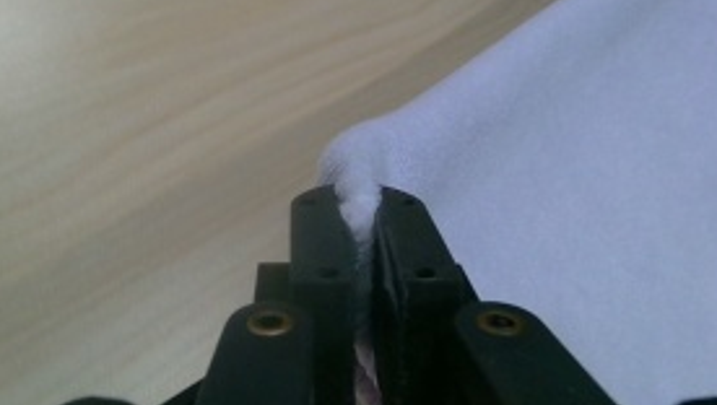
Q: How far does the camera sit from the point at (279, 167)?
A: Roughly 208 mm.
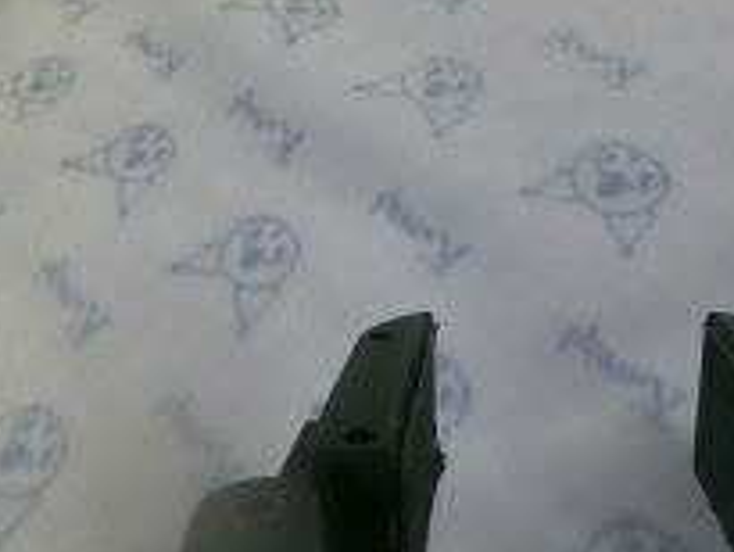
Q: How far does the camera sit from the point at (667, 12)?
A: Roughly 189 mm.
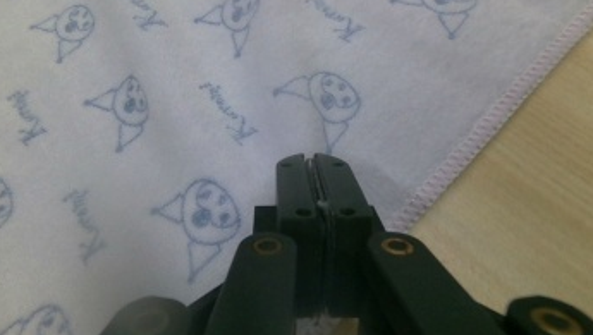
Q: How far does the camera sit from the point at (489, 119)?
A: Roughly 128 mm.
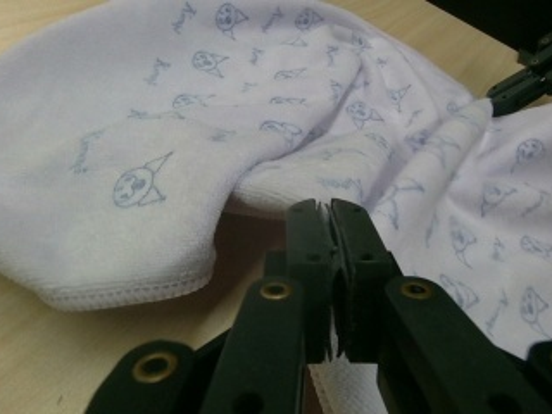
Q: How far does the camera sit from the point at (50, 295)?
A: Roughly 105 mm.
